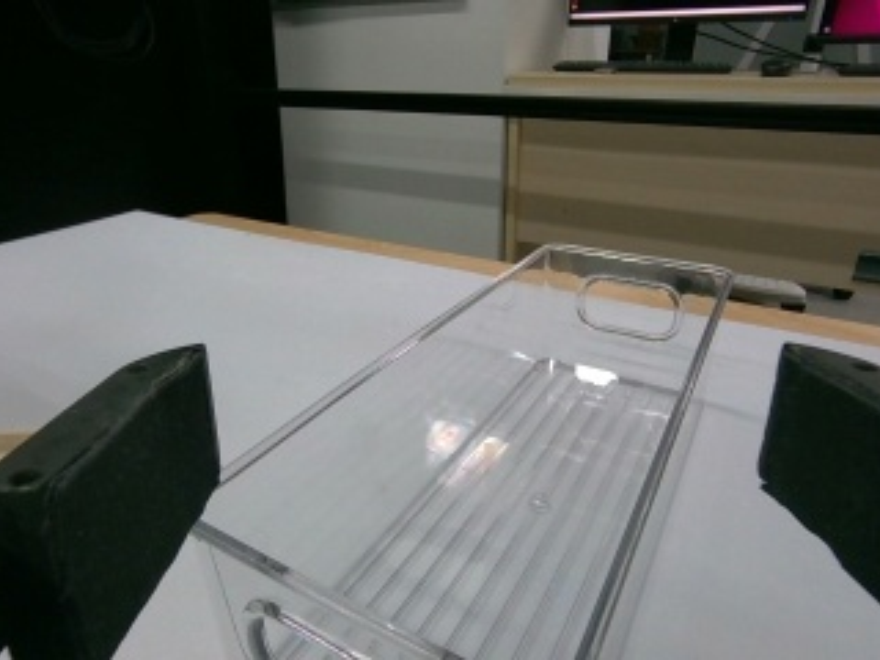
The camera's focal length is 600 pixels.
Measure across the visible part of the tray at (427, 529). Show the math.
True span ≈ 11.7 cm
Opposite edges: (250, 453), (679, 450)
Span in the image = √((679 − 250)² + (453 − 450)²) = 429 px
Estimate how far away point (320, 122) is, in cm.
176.8
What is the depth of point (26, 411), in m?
0.314
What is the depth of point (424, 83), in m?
1.531
